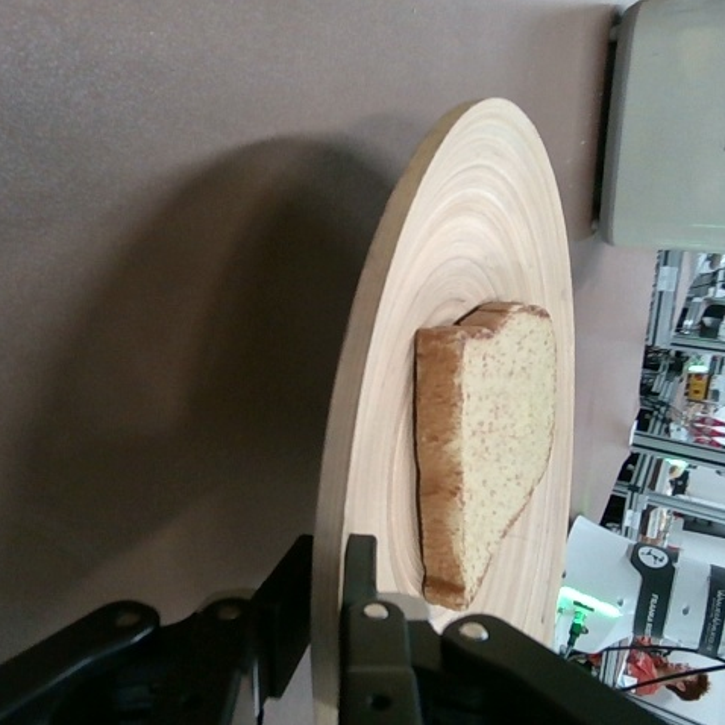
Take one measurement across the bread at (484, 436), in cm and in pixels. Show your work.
True size ≈ 12.0 cm
Edge pixels: (481, 582), (487, 304)
Size in pixels = √((487 - 481)² + (582 - 304)²) = 278 px
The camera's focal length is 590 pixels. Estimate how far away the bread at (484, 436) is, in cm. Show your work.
Depth = focal length × true size / size in pixels = 590 × 12.0 / 278 = 25.5 cm
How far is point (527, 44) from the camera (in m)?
0.402
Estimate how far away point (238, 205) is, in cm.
19.8
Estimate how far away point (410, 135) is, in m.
0.288
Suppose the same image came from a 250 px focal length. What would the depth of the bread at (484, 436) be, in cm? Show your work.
Depth = focal length × true size / size in pixels = 250 × 12.0 / 278 = 10.8 cm
